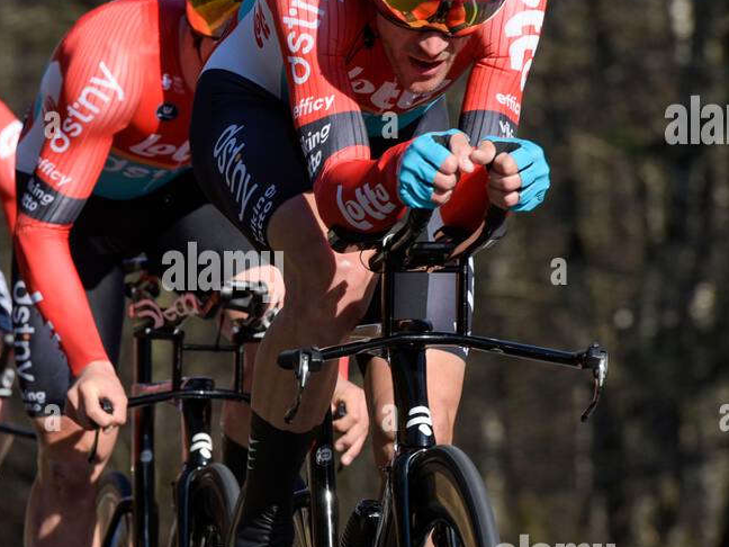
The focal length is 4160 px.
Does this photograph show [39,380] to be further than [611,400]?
No

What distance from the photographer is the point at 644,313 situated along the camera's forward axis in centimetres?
3394

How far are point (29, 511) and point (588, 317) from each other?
22.7 meters

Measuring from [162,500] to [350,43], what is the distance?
485 inches

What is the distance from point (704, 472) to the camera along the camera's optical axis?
35.4 meters

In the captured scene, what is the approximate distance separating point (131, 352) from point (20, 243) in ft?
69.2

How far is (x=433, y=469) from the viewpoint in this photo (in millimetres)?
7810

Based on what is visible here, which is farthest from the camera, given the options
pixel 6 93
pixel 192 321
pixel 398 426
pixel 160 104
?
pixel 6 93

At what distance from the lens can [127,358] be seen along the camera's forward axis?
3217 centimetres

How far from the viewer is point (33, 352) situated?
11.7 metres

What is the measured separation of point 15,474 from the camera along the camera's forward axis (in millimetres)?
40200

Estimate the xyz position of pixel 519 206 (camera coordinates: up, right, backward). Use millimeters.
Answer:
(123, 285, -7688)

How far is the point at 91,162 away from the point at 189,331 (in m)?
22.8

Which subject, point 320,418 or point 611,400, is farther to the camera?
point 611,400

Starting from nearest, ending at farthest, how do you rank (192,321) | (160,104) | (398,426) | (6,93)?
(398,426)
(160,104)
(192,321)
(6,93)

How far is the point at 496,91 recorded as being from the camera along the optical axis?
348 inches

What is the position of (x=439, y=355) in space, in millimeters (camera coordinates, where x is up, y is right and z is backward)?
(-173, 159, -8837)

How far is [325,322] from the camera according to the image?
8963 mm

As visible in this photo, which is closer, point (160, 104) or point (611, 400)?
point (160, 104)

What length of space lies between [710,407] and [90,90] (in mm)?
22102

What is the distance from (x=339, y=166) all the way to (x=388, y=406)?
4.73 feet

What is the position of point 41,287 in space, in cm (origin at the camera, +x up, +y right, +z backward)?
(-4, -85, -1086)

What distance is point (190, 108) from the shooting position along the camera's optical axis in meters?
11.1
